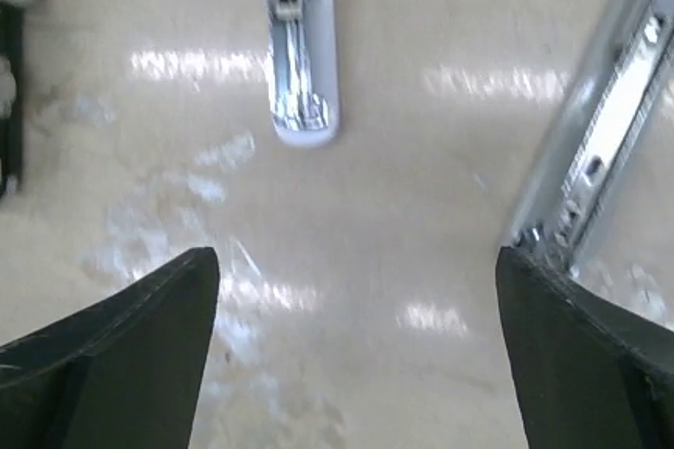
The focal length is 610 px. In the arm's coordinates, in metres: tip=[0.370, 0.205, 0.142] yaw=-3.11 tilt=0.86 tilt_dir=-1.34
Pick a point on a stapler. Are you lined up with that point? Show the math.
Stapler: at (295, 39)
Spot straight below the gripper: (420, 218)
Error right in the picture ≈ -0.050 m
Error up in the picture ≈ 0.077 m
Picture right, in the arm's axes = (cos(yaw), sin(yaw)) = (cos(-3.11), sin(-3.11)) = (-1.000, -0.032)
Picture up, in the arm's axes = (-sin(yaw), cos(yaw)) = (0.032, -1.000)
Move = error right · picture right + error up · picture up = -0.050 · (-1.000, -0.032) + 0.077 · (0.032, -1.000) = (0.052, -0.075) m
Goal = tip + move = (0.370, 0.205) + (0.052, -0.075) = (0.422, 0.130) m
Distance to move = √(0.052² + (-0.075)²) = 0.091 m
Lined up (within 0.02 m)? 0.091 ≥ 0.02, so no
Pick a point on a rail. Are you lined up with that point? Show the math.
Rail: at (629, 101)
Spot straight below the gripper: (420, 218)
Error right in the picture ≈ 0.083 m
Error up in the picture ≈ 0.048 m
Picture right, in the arm's axes = (cos(yaw), sin(yaw)) = (cos(-3.11), sin(-3.11)) = (-1.000, -0.032)
Picture up, in the arm's axes = (-sin(yaw), cos(yaw)) = (0.032, -1.000)
Move = error right · picture right + error up · picture up = 0.083 · (-1.000, -0.032) + 0.048 · (0.032, -1.000) = (-0.081, -0.051) m
Goal = tip + move = (0.370, 0.205) + (-0.081, -0.051) = (0.289, 0.154) m
Distance to move = √((-0.081)² + (-0.051)²) = 0.096 m
Lined up (within 0.02 m)? 0.096 ≥ 0.02, so no
